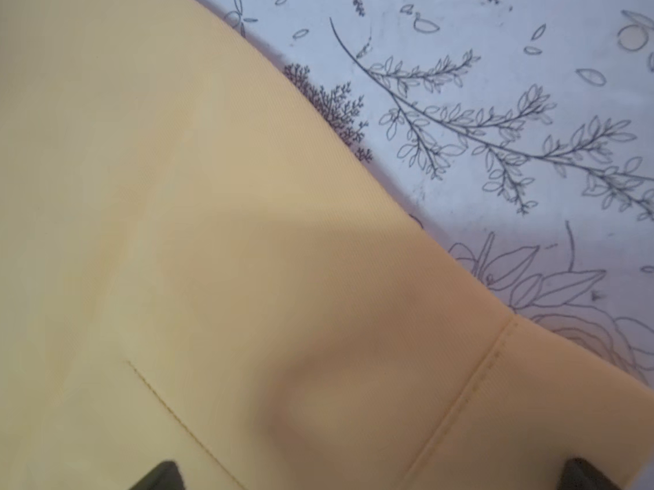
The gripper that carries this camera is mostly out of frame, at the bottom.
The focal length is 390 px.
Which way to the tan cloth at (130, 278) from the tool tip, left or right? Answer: left
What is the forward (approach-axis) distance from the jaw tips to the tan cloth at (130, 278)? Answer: 52 millimeters
